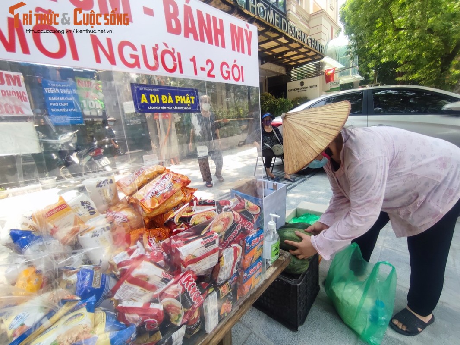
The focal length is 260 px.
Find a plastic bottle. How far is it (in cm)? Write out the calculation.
Pixel: (271, 243)
Opposite edges: (267, 268), (273, 214)
Size in the image = √((273 - 267)² + (268 - 214)²) = 54 px
Physical size ≈ 21.4 cm
Depth = focal length · physical size / size in the image = 260 · 21.4 / 54 = 103.0 cm
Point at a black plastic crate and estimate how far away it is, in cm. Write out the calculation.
Pixel: (291, 296)
Opposite edges: (271, 317), (317, 255)
Size in the image = √((317 - 271)² + (317 - 255)²) = 77 px
Physical size ≈ 35.7 cm
Depth = focal length · physical size / size in the image = 260 · 35.7 / 77 = 120.5 cm
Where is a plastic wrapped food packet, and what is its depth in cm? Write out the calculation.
Pixel: (141, 282)
Opposite edges: (113, 293), (169, 272)
Size in the image = √((169 - 113)² + (293 - 272)²) = 60 px
Physical size ≈ 16.7 cm
Depth = focal length · physical size / size in the image = 260 · 16.7 / 60 = 72.4 cm
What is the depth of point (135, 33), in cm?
67.8
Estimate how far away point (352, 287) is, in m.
1.189
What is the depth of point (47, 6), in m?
0.575
